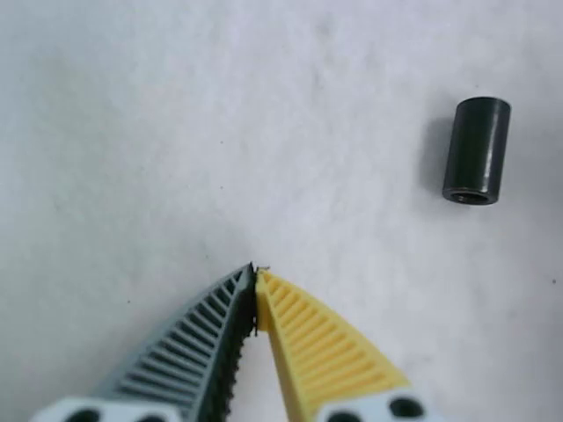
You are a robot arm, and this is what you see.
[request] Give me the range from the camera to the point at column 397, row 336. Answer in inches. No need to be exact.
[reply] 6
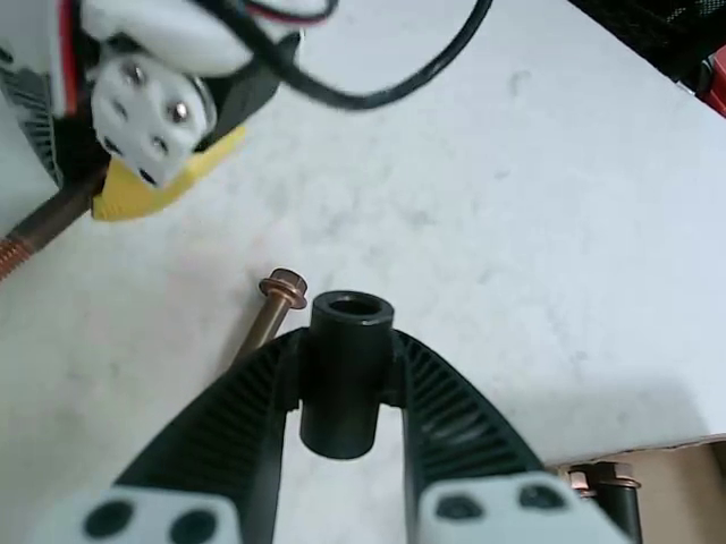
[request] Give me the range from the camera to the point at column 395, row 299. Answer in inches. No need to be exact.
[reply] 9
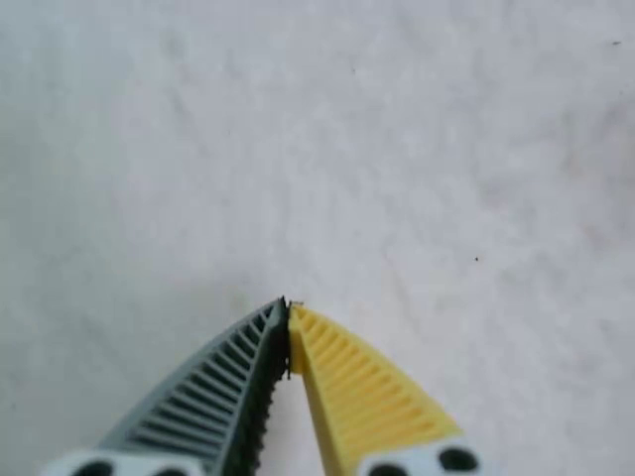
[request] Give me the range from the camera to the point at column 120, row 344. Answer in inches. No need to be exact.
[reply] 6
